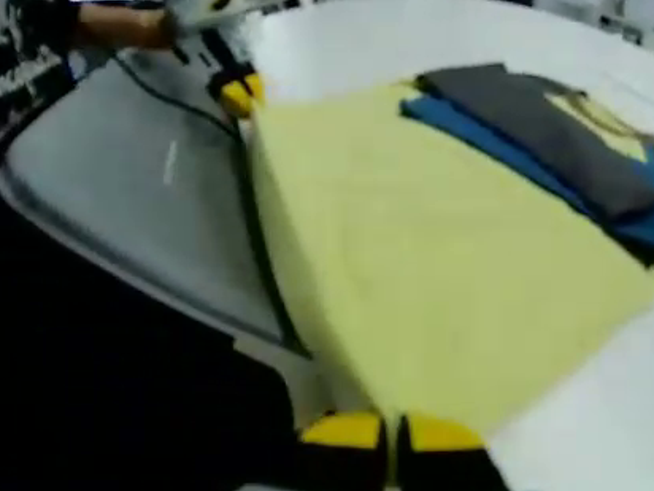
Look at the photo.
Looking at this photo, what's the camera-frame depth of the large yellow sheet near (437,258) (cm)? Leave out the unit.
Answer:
15.6
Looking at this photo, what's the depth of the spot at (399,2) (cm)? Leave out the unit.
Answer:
104.4
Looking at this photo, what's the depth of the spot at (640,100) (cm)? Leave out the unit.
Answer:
28.5
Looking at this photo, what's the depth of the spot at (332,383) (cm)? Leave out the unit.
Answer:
12.3
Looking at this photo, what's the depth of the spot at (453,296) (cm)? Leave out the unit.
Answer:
13.9
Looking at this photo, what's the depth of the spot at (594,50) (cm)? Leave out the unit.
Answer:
47.1
